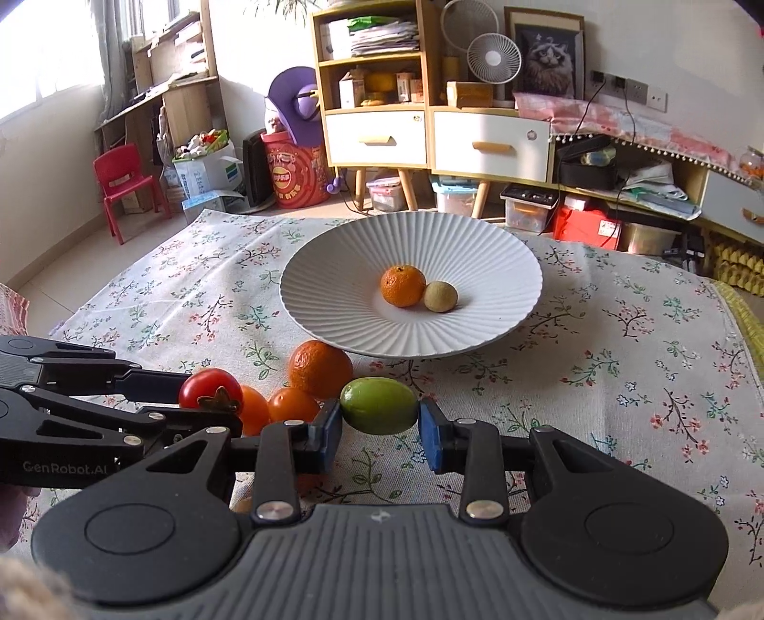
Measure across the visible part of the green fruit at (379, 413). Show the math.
Physical span ≈ 2.4 cm
Edges: (379, 377), (379, 435)
Span in the image = 435 - 377 = 58 px
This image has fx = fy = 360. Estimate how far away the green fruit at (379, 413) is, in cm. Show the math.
Depth = focal length · physical span / span in the image = 360 · 2.4 / 58 = 14.9 cm
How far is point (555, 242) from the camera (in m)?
0.35
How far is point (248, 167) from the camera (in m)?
1.26
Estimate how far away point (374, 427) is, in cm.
14.0
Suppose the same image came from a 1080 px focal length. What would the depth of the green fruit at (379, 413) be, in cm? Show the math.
Depth = focal length · physical span / span in the image = 1080 · 2.4 / 58 = 44.7 cm
